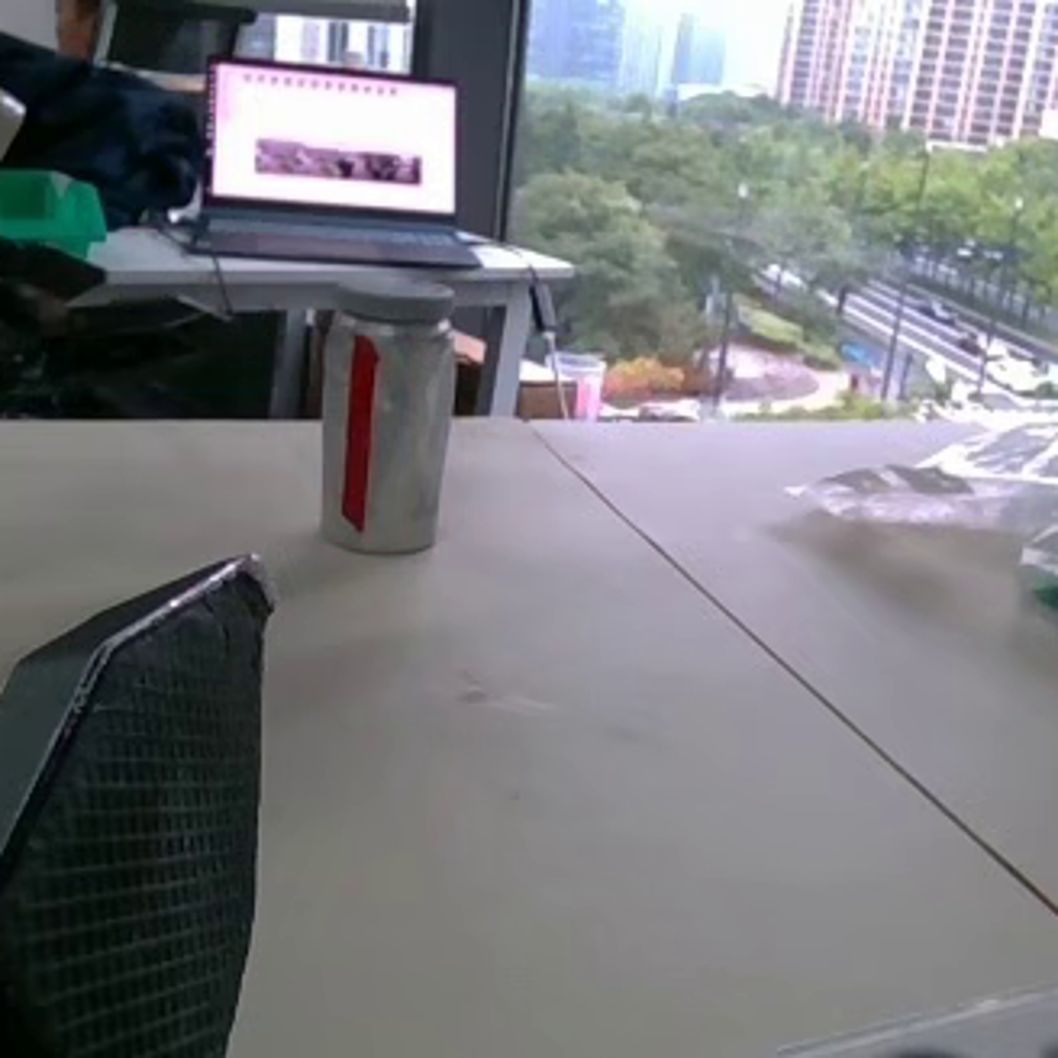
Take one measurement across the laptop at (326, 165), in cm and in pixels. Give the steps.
Physical span ≈ 29.5 cm
Endpoints: (212, 155), (453, 177)
Apparent span = √((453 - 212)² + (177 - 155)²) = 242 px
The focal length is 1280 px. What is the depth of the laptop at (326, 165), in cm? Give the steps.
Distance from the camera = focal length · physical span / apparent span = 1280 · 29.5 / 242 = 156.0 cm
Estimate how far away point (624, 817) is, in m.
0.378
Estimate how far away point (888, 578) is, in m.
0.584
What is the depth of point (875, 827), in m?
0.384
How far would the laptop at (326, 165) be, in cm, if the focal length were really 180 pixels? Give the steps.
Distance from the camera = focal length · physical span / apparent span = 180 · 29.5 / 242 = 21.9 cm
